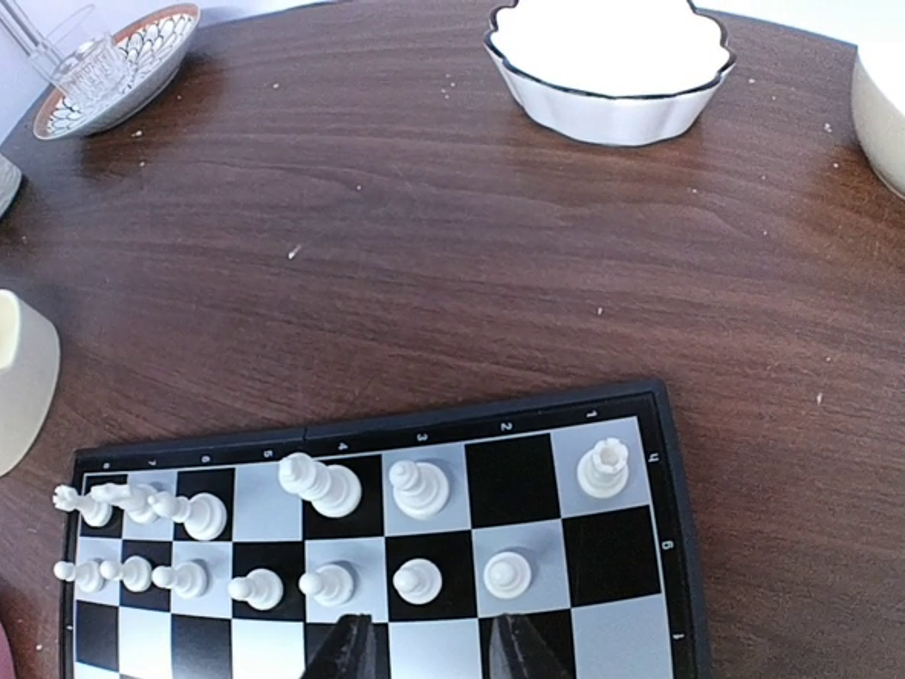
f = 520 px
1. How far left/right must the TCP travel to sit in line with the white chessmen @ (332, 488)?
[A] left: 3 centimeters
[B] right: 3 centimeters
[A]
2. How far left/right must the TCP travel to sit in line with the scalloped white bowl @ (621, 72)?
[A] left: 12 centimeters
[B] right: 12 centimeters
[B]
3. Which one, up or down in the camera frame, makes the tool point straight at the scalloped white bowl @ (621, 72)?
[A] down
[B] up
[B]
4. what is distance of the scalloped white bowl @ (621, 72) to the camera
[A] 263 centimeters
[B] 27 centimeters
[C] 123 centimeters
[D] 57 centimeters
[B]
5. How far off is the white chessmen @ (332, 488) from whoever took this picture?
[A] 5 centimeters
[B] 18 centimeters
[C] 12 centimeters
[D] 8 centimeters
[B]
